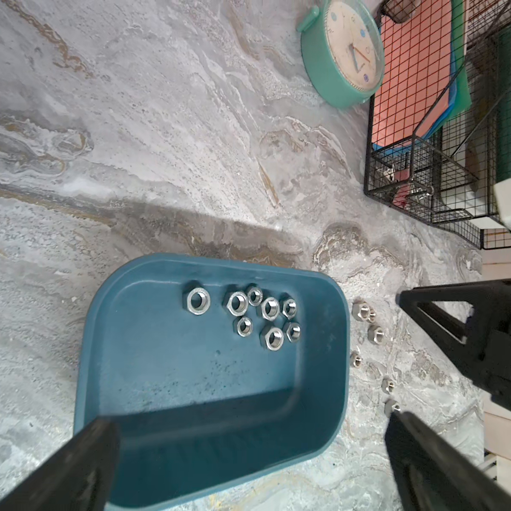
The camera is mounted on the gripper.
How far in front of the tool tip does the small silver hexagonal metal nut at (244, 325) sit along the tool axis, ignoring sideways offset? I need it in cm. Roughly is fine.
18 centimeters

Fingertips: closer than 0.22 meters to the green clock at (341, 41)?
No

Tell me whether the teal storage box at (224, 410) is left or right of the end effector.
Left

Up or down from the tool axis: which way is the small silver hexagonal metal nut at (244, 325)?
Down

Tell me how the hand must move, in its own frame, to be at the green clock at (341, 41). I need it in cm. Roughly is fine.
Right: 11 centimeters / up: 16 centimeters / forward: 38 centimeters

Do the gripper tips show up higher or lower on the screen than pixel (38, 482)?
Higher

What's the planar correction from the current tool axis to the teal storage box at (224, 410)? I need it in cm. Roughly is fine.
Left: 3 centimeters / down: 17 centimeters

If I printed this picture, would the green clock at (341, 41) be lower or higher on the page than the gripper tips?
Higher

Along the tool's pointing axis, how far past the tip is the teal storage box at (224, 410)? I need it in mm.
131 millimeters

